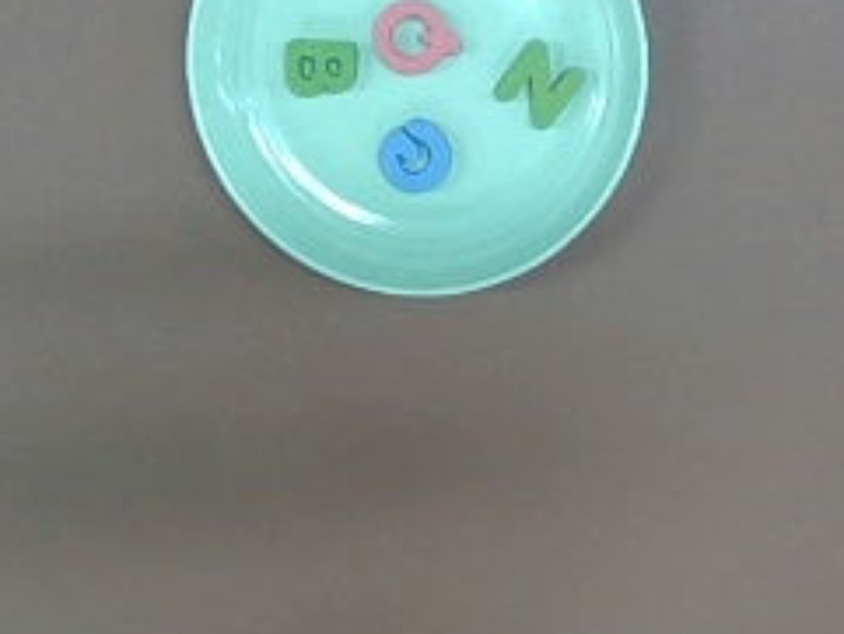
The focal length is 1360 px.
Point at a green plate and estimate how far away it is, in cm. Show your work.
Location: (418, 40)
Opposite edges: (190, 63), (646, 63)
Size in pixels = 646 - 190 = 456 px
True size ~ 19.7 cm
Depth = focal length * true size / size in pixels = 1360 * 19.7 / 456 = 58.8 cm
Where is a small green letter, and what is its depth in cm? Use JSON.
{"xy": [527, 75], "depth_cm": 60.3}
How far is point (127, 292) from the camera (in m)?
0.630
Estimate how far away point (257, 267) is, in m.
0.627
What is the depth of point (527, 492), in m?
0.650
